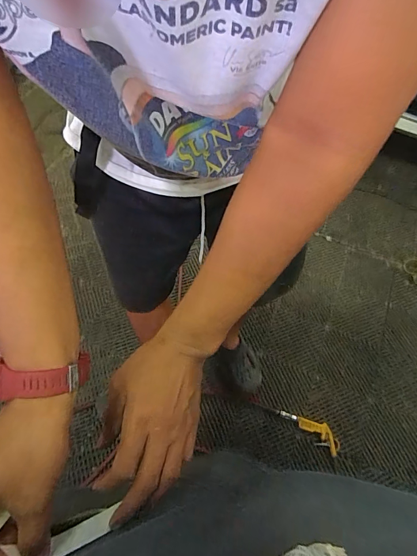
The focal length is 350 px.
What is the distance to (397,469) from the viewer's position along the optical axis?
1024mm

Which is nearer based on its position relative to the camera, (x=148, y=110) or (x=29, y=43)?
(x=29, y=43)

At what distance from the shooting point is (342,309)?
4.405 ft

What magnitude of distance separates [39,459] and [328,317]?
47.33 inches

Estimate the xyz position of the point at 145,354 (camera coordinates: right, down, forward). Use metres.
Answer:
(-0.065, 0.080, 0.363)

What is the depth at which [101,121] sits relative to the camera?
285mm

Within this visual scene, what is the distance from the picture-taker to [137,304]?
2.441ft

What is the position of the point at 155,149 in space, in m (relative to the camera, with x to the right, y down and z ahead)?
(-0.049, -0.118, 0.322)

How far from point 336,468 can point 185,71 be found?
1.13 meters

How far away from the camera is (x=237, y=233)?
12.18 inches

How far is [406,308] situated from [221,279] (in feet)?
4.23

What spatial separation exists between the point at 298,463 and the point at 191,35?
3.583 ft

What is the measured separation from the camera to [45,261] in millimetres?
280

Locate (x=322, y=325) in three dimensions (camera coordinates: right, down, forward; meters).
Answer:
(0.432, 0.179, 1.292)

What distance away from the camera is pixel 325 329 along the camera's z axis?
129.0 cm

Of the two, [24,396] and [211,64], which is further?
[24,396]

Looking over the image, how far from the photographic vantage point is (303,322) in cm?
129.3

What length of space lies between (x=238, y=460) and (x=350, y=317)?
681mm

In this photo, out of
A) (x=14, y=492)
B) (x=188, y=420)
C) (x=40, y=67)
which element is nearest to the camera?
(x=40, y=67)

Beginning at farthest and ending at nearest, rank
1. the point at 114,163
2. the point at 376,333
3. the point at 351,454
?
the point at 376,333, the point at 351,454, the point at 114,163

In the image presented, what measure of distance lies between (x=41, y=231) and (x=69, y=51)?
5.03 inches

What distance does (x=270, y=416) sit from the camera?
110.5 cm

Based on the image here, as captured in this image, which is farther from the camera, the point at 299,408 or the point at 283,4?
the point at 299,408
